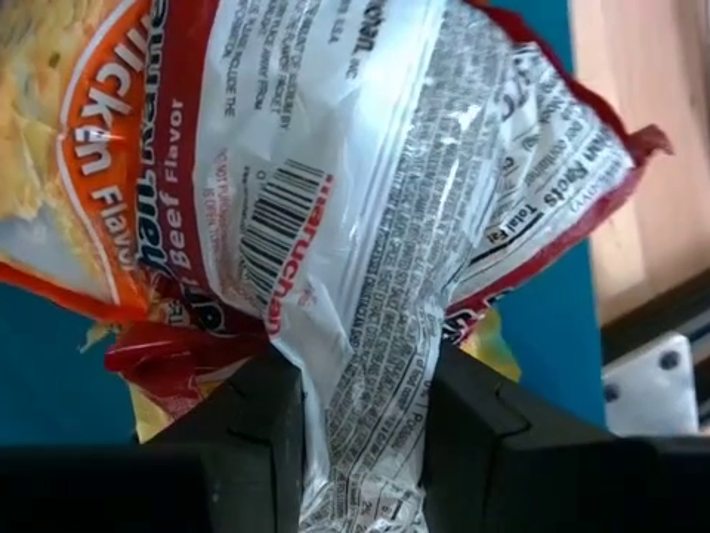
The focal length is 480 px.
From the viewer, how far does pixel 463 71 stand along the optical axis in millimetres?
88

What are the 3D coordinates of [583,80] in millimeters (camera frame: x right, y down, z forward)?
(86, -71, 189)

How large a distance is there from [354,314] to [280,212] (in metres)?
0.021

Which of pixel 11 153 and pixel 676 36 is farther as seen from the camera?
pixel 676 36

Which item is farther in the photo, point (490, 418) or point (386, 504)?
point (386, 504)

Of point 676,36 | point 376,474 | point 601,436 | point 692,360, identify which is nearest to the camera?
point 601,436

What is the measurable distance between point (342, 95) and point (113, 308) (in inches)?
2.70

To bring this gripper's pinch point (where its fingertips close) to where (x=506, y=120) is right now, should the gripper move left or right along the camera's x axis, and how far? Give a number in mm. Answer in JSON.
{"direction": "right", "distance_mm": 27}

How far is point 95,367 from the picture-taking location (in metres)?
0.163

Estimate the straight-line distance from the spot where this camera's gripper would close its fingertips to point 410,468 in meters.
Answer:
0.030

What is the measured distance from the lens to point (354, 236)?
0.260ft

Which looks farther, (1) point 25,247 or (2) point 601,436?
(1) point 25,247

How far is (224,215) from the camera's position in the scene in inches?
3.37

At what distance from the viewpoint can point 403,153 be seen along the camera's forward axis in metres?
0.082

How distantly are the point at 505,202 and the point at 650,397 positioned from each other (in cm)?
17.8

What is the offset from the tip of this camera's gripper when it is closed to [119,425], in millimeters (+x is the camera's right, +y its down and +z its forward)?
(-89, 41, 62)

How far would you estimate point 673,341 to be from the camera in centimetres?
21.8

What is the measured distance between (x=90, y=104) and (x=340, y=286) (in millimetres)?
64

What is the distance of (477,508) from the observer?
0.232 feet

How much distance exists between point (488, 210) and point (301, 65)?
4.1cm

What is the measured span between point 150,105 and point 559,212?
0.081 m

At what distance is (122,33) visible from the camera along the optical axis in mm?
91

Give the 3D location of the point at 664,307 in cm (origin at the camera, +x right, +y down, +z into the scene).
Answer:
(14.3, 1.9, 23.5)

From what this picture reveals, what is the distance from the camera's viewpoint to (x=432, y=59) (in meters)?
0.086

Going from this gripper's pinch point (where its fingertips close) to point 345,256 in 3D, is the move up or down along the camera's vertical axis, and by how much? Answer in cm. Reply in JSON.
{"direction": "up", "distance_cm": 2.0}

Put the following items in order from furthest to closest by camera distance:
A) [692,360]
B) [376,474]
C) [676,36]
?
[692,360] > [676,36] > [376,474]

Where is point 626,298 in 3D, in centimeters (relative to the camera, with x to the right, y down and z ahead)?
(12.5, 1.5, 23.3)
